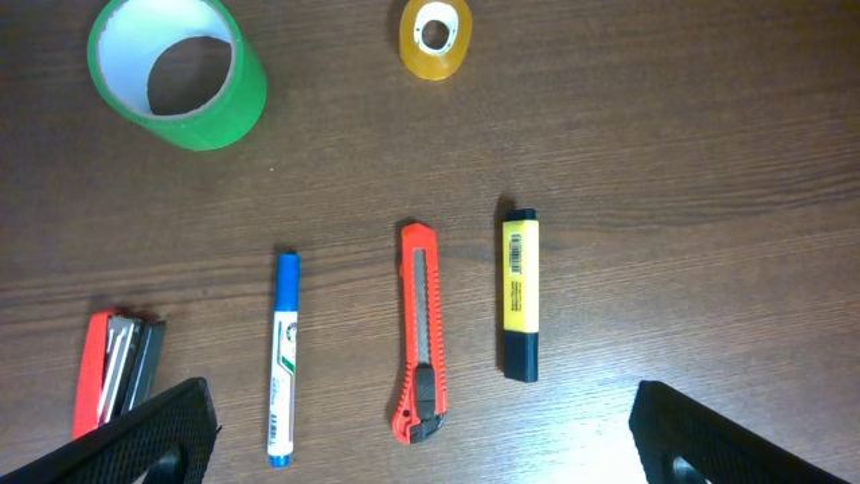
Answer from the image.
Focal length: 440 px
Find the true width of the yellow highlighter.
Approx. 2.2 cm.
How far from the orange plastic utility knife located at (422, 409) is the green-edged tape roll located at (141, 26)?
Approx. 30.8 cm.
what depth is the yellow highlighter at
Approx. 29.6 cm.
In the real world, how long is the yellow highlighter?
Approx. 11.5 cm.
